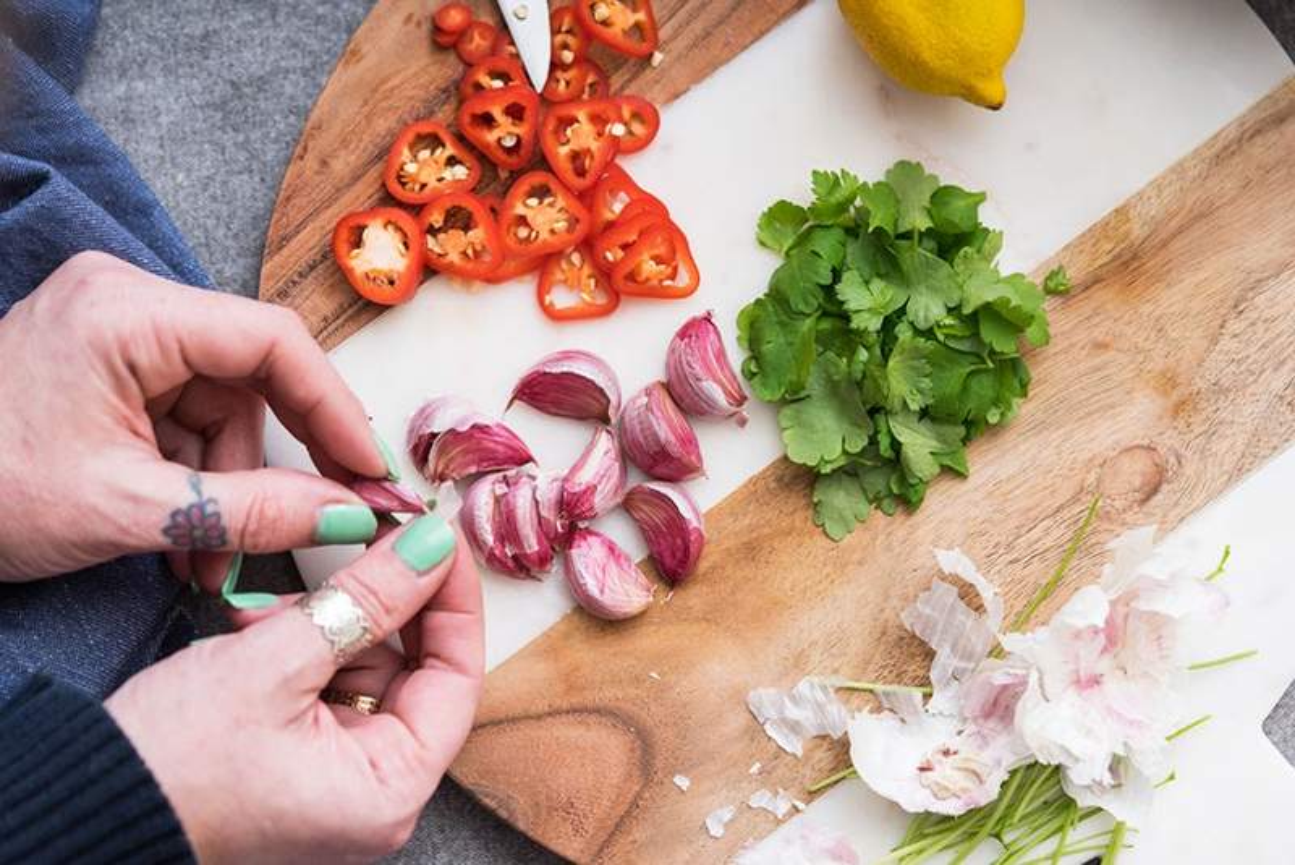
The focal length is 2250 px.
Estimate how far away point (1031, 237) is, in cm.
72.6
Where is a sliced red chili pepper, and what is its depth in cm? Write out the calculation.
Location: (379, 253)
Endpoints: (356, 213), (405, 300)
Apparent size = √((405 - 356)² + (300 - 213)²) = 100 px
Physical size ≈ 3.1 cm
Depth = focal length · physical size / apparent size = 2250 · 3.1 / 100 = 69.8 cm
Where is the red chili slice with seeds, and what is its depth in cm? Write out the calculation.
Location: (541, 216)
Endpoints: (499, 214), (590, 219)
Apparent size = √((590 - 499)² + (219 - 214)²) = 91 px
Physical size ≈ 2.9 cm
Depth = focal length · physical size / apparent size = 2250 · 2.9 / 91 = 71.7 cm
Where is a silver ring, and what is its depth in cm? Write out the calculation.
Location: (339, 621)
Endpoints: (314, 590), (361, 650)
Apparent size = √((361 - 314)² + (650 - 590)²) = 76 px
Physical size ≈ 2.0 cm
Depth = focal length · physical size / apparent size = 2250 · 2.0 / 76 = 59.2 cm
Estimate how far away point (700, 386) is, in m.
0.701
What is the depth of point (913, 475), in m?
0.702
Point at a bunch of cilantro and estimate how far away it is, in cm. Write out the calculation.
Location: (887, 337)
Endpoints: (845, 535), (907, 162)
Apparent size = √((907 - 845)² + (535 - 162)²) = 378 px
Physical size ≈ 11.7 cm
Depth = focal length · physical size / apparent size = 2250 · 11.7 / 378 = 69.6 cm
